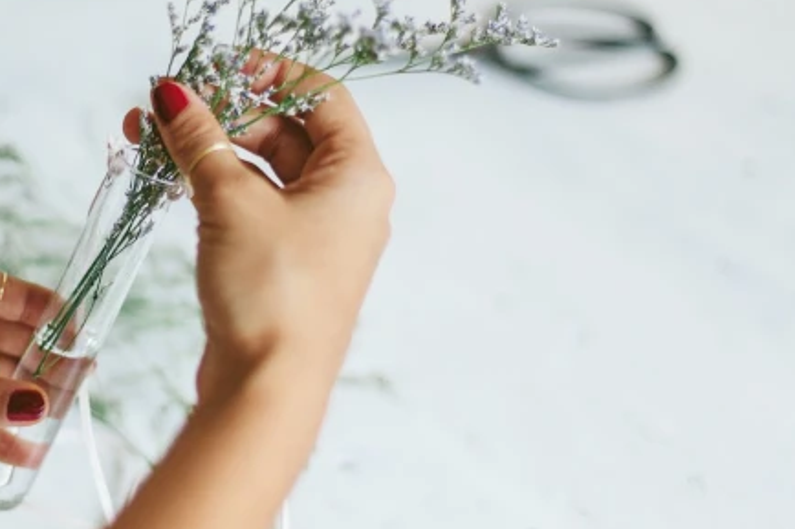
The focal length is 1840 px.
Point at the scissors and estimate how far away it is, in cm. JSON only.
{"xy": [587, 48], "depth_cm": 105.4}
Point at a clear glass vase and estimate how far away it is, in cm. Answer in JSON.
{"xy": [77, 323], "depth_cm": 68.0}
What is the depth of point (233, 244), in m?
0.594
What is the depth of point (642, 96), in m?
1.021
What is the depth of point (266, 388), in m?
0.565
